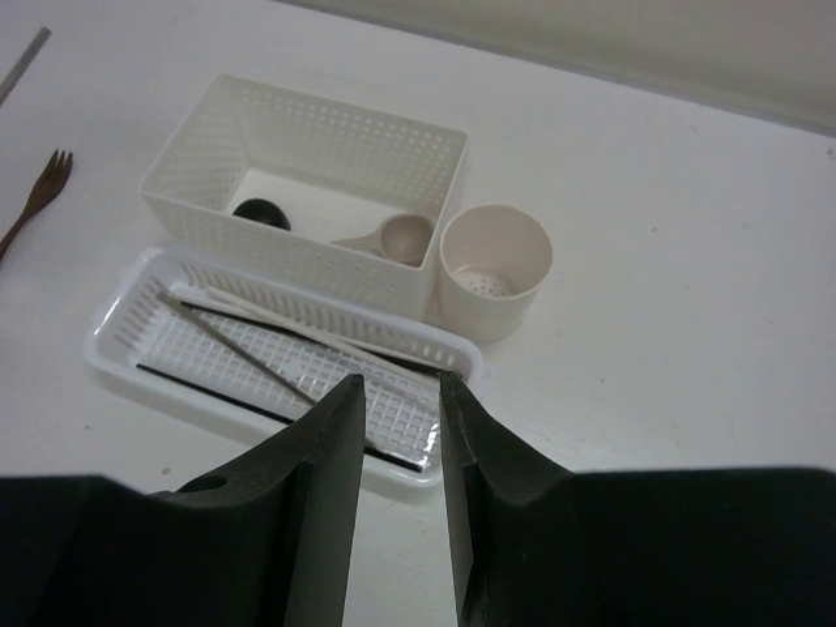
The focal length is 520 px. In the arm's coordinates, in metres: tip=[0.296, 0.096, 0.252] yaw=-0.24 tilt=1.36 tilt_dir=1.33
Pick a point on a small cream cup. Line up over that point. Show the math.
Small cream cup: pixel (494, 268)
Where the gripper would land: (409, 504)
Error right in the image ≈ 0.070 m
Error up in the image ≈ 0.181 m
Image right, in the arm's axes = (cos(yaw), sin(yaw)) = (cos(-0.24), sin(-0.24)) = (0.971, -0.238)
Image up, in the arm's axes = (-sin(yaw), cos(yaw)) = (0.238, 0.971)
Move = error right · image right + error up · image up = 0.070 · (0.971, -0.238) + 0.181 · (0.238, 0.971) = (0.111, 0.159) m
Target = tip + move = (0.296, 0.096) + (0.111, 0.159) = (0.407, 0.255) m
Distance to move = √(0.111² + 0.159²) = 0.194 m
Already lined up (within 0.02 m)? 0.194 ≥ 0.02, so no
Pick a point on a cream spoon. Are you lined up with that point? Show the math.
Cream spoon: pixel (392, 238)
Where the gripper would land: (409, 504)
Error right in the image ≈ -0.013 m
Error up in the image ≈ 0.197 m
Image right, in the arm's axes = (cos(yaw), sin(yaw)) = (cos(-0.24), sin(-0.24)) = (0.971, -0.238)
Image up, in the arm's axes = (-sin(yaw), cos(yaw)) = (0.238, 0.971)
Move = error right · image right + error up · image up = -0.013 · (0.971, -0.238) + 0.197 · (0.238, 0.971) = (0.034, 0.194) m
Target = tip + move = (0.296, 0.096) + (0.034, 0.194) = (0.330, 0.290) m
Distance to move = √(0.034² + 0.194²) = 0.197 m
Lined up (within 0.02 m)? 0.197 ≥ 0.02, so no
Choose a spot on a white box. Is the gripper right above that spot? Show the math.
White box: pixel (425, 145)
Where the gripper would land: (409, 504)
Error right in the image ≈ 0.012 m
Error up in the image ≈ 0.241 m
Image right, in the arm's axes = (cos(yaw), sin(yaw)) = (cos(-0.24), sin(-0.24)) = (0.971, -0.238)
Image up, in the arm's axes = (-sin(yaw), cos(yaw)) = (0.238, 0.971)
Move = error right · image right + error up · image up = 0.012 · (0.971, -0.238) + 0.241 · (0.238, 0.971) = (0.069, 0.231) m
Target = tip + move = (0.296, 0.096) + (0.069, 0.231) = (0.365, 0.327) m
Distance to move = √(0.069² + 0.231²) = 0.241 m
Lined up (within 0.02 m)? 0.241 ≥ 0.02, so no
